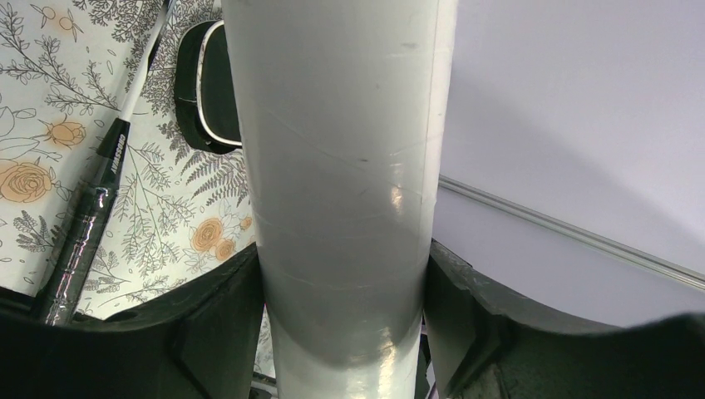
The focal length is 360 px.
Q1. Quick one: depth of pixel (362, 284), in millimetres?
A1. Its depth is about 101 mm.

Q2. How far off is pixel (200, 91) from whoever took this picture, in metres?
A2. Around 0.277 m.

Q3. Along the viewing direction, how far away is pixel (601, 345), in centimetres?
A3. Roughly 4.4 cm from the viewpoint.

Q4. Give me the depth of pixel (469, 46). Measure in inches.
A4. It's roughly 28.7 in from the lens.

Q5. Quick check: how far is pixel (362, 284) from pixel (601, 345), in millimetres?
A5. About 64 mm.

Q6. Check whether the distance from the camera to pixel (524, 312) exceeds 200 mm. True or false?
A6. false

